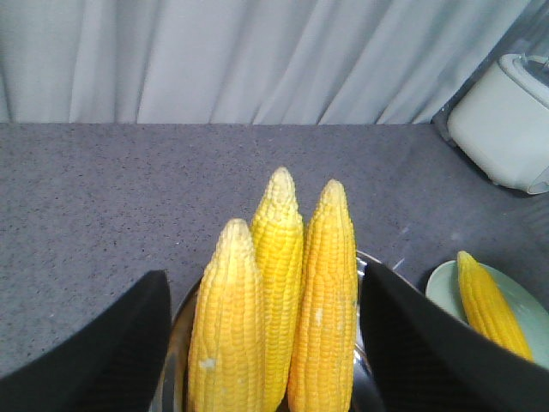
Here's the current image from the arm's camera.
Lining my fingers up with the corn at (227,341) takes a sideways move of 2.1 centimetres left.
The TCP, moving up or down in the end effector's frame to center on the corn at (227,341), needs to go 10.7 centimetres down.
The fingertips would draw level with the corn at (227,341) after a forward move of 10.4 centimetres.
